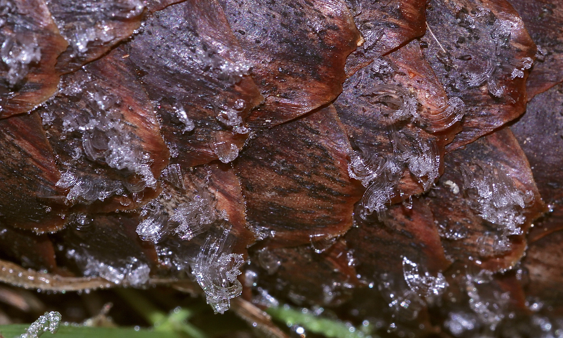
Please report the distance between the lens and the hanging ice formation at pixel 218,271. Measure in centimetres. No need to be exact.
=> 8
